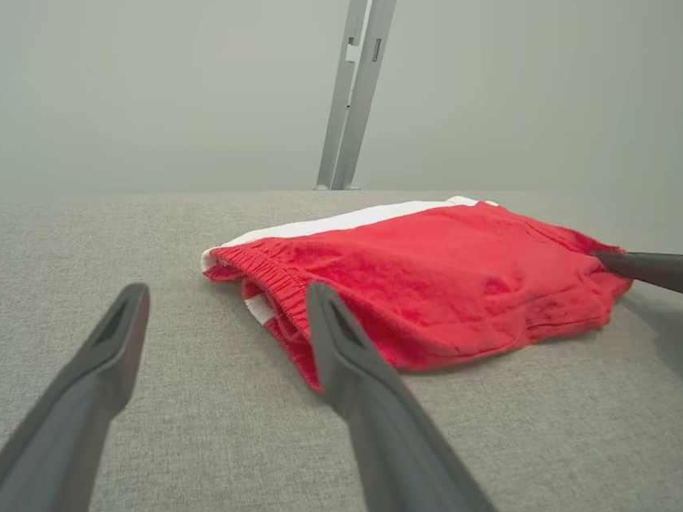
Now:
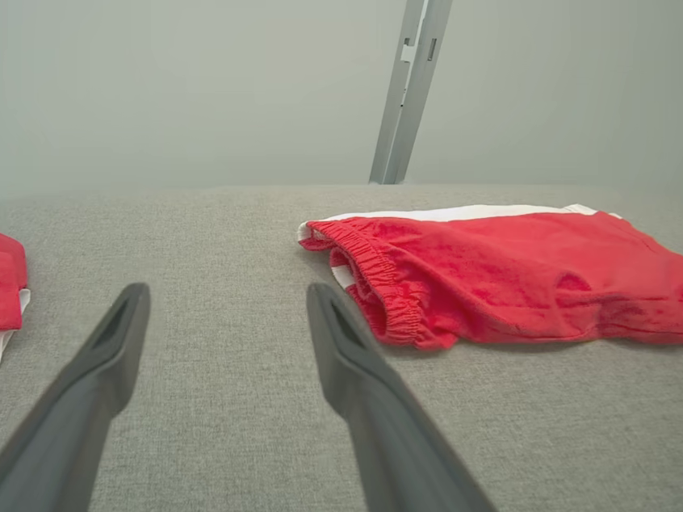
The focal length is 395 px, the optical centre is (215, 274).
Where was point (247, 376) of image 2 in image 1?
[144, 432]
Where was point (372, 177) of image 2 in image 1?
[320, 180]
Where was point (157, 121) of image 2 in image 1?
[91, 120]
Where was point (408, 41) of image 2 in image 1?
[352, 41]
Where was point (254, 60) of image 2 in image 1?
[194, 57]
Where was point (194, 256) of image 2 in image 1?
[103, 278]
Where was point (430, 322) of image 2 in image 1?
hidden
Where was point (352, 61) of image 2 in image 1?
[296, 60]
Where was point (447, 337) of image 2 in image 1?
hidden
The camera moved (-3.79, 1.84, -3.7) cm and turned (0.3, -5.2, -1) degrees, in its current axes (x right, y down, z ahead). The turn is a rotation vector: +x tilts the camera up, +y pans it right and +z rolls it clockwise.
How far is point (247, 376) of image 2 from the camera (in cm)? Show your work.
Match in image 1: (144, 432)
Lens distortion: small
With the camera's turn undone = (144, 432) rotated by (-0.3, 5.2, 1) degrees = (178, 431)
Shift in x = 178 - 247 = -69 px
Pixels from centre = 178 - 215 = -37 px
Depth = (focal length × move right - pixels from centre × move ahead) / shift = (395 × (-3.79) - (-37) × (-3.7)) / (-69) = (-1497.05 - 136.9) / (-69) = -1633.95 / (-69) = 23.7 cm
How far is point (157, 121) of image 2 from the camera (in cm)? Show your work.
Match in image 1: (91, 120)
Lens distortion: small
With the camera's turn undone = (91, 120) rotated by (-0.3, 5.2, 1) degrees = (132, 124)
Shift in x = 132 - 157 = -25 px
Pixels from centre = 132 - 215 = -83 px
Depth = (focal length × move right - pixels from centre × move ahead) / shift = (395 × (-3.79) - (-83) × (-3.7)) / (-25) = (-1497.05 - 307.1) / (-25) = -1804.15 / (-25) = 72.2 cm
